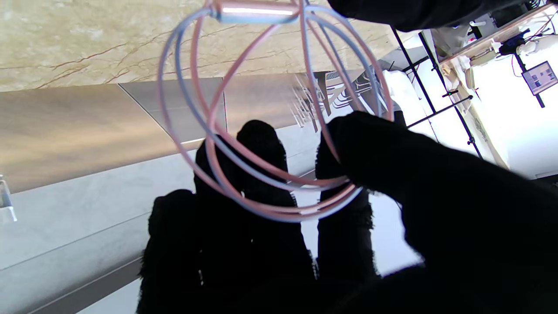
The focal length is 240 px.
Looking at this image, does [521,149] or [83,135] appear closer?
[83,135]

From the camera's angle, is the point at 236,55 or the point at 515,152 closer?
the point at 236,55

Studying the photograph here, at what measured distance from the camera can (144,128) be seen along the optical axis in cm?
42.6

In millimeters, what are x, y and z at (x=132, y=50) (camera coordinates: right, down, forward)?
(-201, -147, 325)

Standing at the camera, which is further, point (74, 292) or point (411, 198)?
point (74, 292)

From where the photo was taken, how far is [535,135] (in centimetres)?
245.5

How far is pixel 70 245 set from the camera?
0.322m

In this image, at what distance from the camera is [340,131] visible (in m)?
0.085

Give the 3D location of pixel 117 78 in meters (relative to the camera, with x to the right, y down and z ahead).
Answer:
(-0.252, -0.122, 0.368)

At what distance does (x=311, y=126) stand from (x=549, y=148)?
319.4 cm

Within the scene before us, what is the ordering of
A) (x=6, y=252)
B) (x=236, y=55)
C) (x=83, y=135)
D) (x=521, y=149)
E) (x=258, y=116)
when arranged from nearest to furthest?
1. (x=6, y=252)
2. (x=83, y=135)
3. (x=236, y=55)
4. (x=258, y=116)
5. (x=521, y=149)

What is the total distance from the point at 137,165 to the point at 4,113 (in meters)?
0.173

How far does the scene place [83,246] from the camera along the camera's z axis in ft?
1.082

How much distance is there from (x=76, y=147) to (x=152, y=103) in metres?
0.140

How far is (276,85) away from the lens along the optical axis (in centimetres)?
69.4

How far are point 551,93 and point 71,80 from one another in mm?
3503

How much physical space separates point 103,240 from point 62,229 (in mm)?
51

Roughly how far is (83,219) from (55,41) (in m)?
0.234

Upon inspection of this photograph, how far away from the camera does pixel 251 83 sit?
0.600 meters

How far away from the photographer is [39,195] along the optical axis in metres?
0.317

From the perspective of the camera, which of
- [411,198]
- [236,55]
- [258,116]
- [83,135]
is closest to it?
[411,198]

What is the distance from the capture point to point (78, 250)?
325 mm

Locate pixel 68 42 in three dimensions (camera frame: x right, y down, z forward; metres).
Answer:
(-0.244, -0.132, 0.272)
